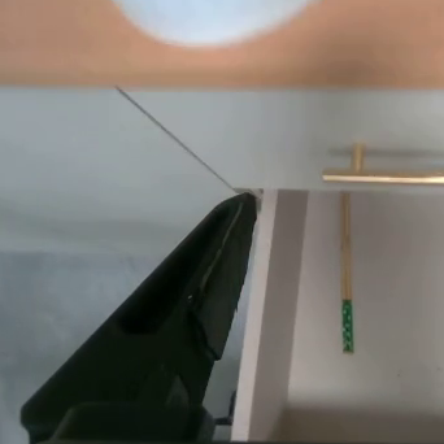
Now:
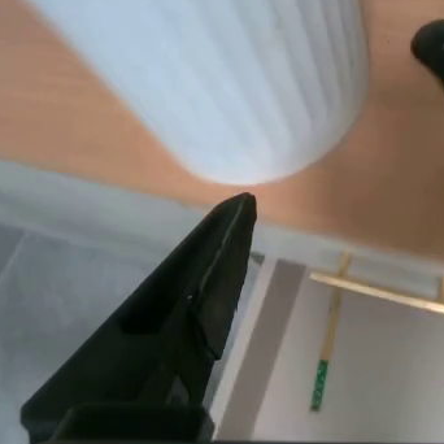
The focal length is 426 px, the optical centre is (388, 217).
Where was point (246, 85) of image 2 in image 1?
out of view
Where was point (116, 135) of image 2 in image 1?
[59, 20]
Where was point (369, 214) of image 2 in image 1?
[387, 46]
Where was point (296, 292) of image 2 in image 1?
[303, 237]
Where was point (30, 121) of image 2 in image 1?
out of view
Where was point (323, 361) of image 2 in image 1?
[346, 300]
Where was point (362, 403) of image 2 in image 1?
[397, 335]
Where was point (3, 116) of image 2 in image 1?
out of view
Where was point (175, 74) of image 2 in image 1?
out of view
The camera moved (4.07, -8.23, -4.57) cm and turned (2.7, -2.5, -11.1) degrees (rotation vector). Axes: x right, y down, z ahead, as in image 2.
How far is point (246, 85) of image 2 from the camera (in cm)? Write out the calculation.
In image 1: out of view, so can't triangulate
Estimated depth ≈ 20.6 cm
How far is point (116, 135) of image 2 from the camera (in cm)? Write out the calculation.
In image 1: (59, 20)
Lens distortion: too large to triangulate
Estimated depth ≈ 31.8 cm
